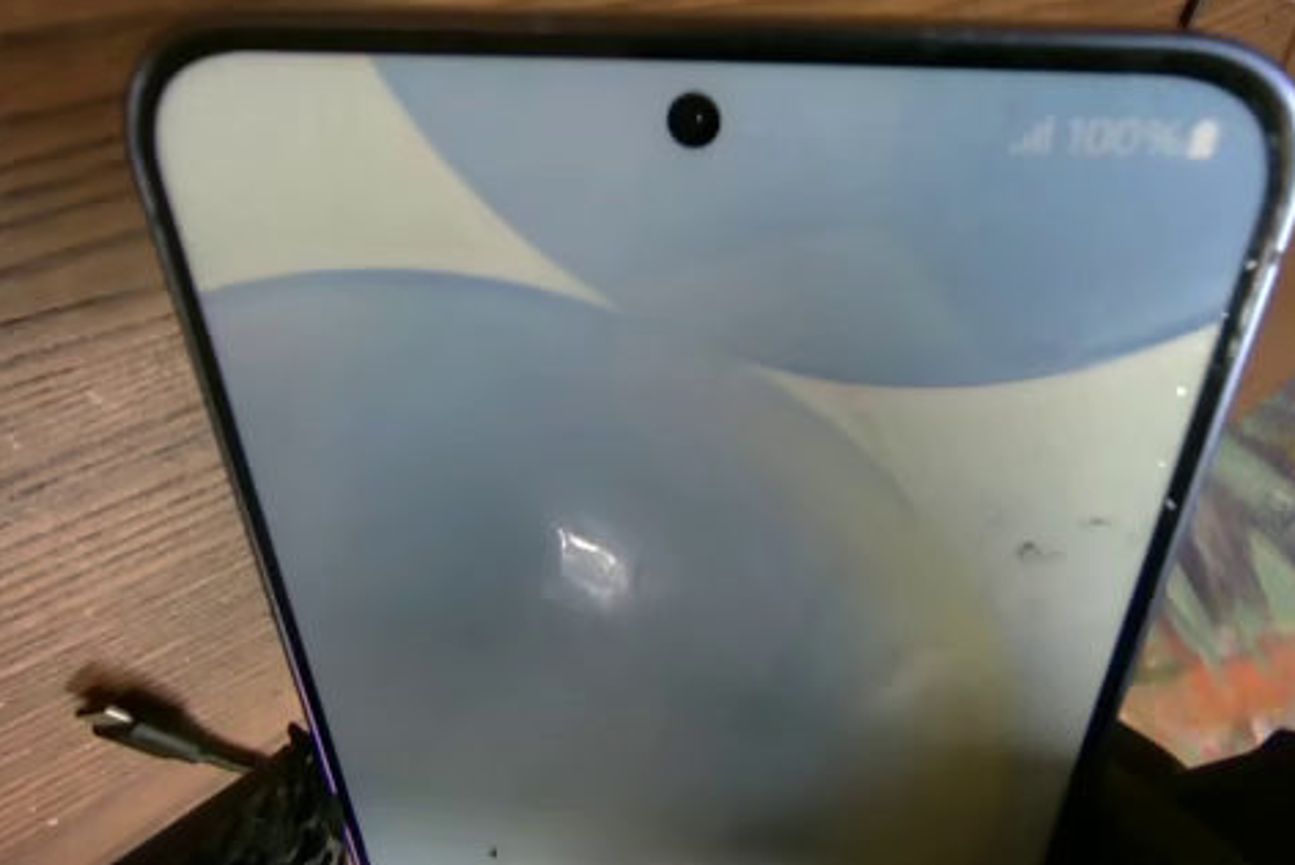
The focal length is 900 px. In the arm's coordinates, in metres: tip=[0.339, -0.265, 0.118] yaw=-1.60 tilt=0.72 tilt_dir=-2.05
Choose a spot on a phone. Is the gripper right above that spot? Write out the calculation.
Phone: at (720, 325)
Spot straight below the gripper: (710, 795)
Error right in the image ≈ 0.006 m
Error up in the image ≈ 0.053 m
Image right, in the arm's axes = (cos(yaw), sin(yaw)) = (cos(-1.60), sin(-1.60)) = (-0.029, -1.000)
Image up, in the arm's axes = (-sin(yaw), cos(yaw)) = (1.000, -0.029)
Move = error right · image right + error up · image up = 0.006 · (-0.029, -1.000) + 0.053 · (1.000, -0.029) = (0.053, -0.008) m
Target = tip + move = (0.339, -0.265) + (0.053, -0.008) = (0.392, -0.273) m
Length of the move = √(0.053² + (-0.008)²) = 0.054 m
Lined up (within 0.02 m)? 0.054 ≥ 0.02, so no
